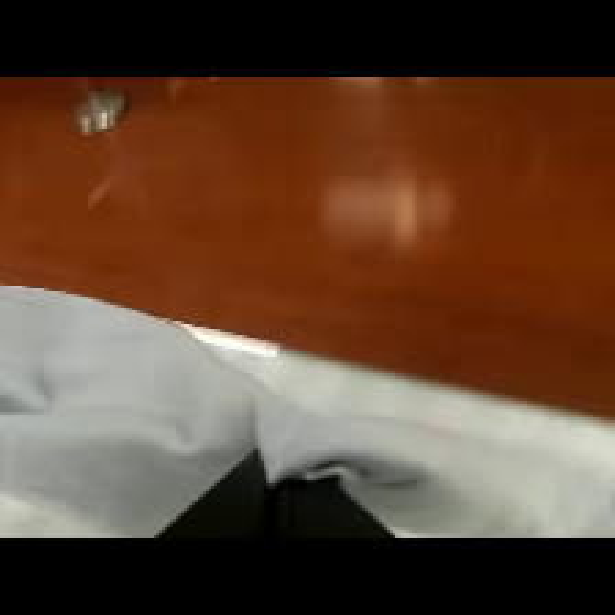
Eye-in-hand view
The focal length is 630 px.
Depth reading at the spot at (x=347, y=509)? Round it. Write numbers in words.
fifteen centimetres
